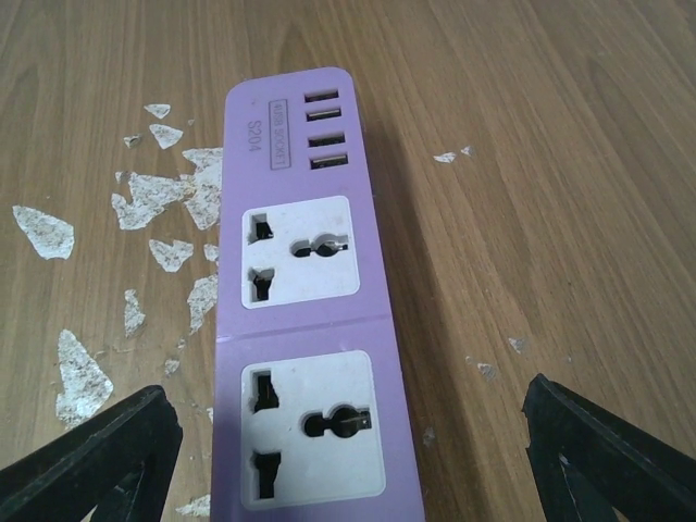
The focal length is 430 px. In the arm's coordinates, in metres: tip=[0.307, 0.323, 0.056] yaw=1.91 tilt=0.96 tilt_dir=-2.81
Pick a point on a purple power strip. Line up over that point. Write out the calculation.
Purple power strip: pixel (269, 129)
Going straight down, the gripper lands at: (351, 414)
Offset right in the image ≈ -0.029 m
Offset up in the image ≈ 0.096 m
Image right, in the arm's axes = (cos(yaw), sin(yaw)) = (cos(1.91), sin(1.91)) = (-0.333, 0.943)
Image up, in the arm's axes = (-sin(yaw), cos(yaw)) = (-0.943, -0.333)
Move = offset right × image right + offset up × image up = -0.029 × (-0.333, 0.943) + 0.096 × (-0.943, -0.333) = (-0.081, -0.059) m
New position = tip + move = (0.307, 0.323) + (-0.081, -0.059) = (0.226, 0.264) m
Length of the move = √((-0.081)² + (-0.059)²) = 0.100 m
Lined up before the move (within 0.02 m)? 0.100 ≥ 0.02, so no
